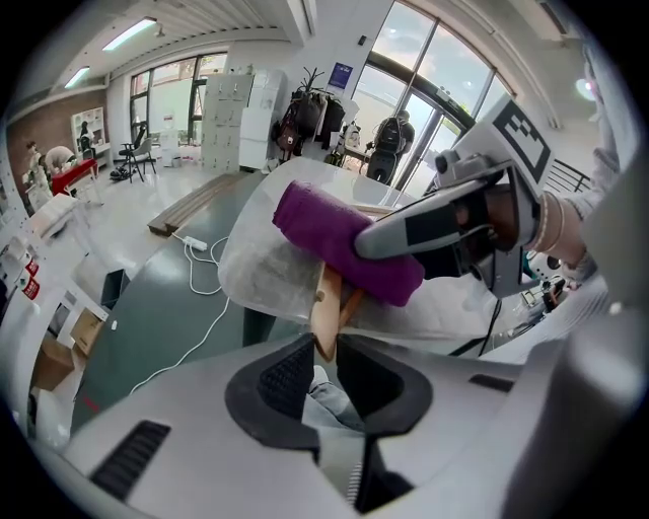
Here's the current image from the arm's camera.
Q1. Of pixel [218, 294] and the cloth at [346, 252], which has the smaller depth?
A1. the cloth at [346, 252]

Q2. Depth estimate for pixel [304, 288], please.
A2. 0.5 feet

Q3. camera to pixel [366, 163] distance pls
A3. 7.4 feet

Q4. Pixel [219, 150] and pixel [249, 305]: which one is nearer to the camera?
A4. pixel [249, 305]

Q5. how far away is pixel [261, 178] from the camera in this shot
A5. 7.0 feet

